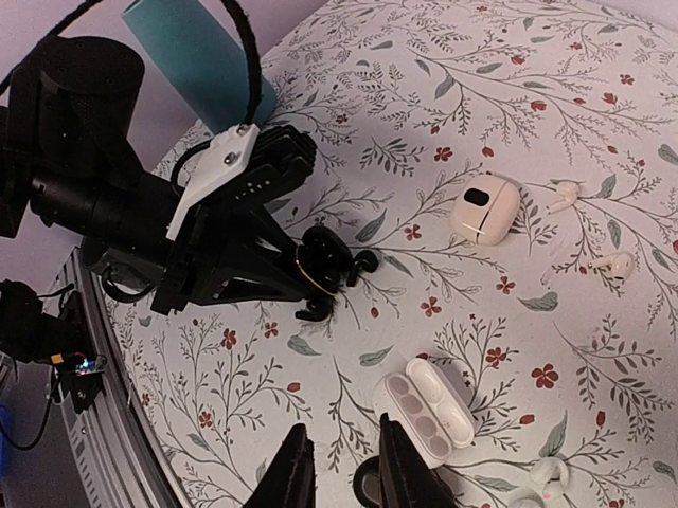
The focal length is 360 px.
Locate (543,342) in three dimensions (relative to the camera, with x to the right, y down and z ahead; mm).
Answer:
(131, 58, 203)

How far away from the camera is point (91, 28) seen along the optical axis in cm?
37.4

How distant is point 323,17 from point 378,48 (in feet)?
0.600

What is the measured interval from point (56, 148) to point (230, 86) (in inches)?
10.42

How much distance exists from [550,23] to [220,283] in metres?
0.438

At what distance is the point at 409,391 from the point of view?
0.212 meters

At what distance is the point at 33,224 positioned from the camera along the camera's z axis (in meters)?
0.470

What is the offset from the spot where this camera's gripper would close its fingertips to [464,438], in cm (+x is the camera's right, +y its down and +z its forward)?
(7.3, 6.0, 9.6)

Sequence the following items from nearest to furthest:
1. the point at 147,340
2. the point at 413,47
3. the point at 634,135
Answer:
the point at 634,135, the point at 147,340, the point at 413,47

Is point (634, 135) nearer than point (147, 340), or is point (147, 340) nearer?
point (634, 135)

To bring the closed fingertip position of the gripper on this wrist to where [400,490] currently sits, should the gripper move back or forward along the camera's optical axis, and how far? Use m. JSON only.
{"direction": "back", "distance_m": 0.030}

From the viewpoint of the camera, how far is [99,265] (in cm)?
30.7

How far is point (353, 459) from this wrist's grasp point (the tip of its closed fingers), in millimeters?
155

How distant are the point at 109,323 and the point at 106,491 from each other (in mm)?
214

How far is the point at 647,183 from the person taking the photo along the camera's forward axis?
20.6 centimetres

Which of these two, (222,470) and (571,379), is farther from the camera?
(222,470)

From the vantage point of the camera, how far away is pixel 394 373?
0.722 ft

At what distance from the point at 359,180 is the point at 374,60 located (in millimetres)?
184

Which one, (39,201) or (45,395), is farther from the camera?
(45,395)

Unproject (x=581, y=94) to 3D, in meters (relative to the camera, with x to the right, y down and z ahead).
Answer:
(0.223, -0.145, 0.261)

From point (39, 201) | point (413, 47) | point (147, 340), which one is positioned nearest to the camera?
point (39, 201)

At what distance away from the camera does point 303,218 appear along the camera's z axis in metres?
0.330

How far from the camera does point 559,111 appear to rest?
264 mm

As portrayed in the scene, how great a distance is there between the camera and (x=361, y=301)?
271mm

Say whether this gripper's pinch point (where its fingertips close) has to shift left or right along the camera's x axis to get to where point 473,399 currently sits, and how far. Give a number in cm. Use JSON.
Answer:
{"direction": "right", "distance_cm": 8.3}

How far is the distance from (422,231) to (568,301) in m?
0.122

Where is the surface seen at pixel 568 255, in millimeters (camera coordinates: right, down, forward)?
(159, 3, 217)
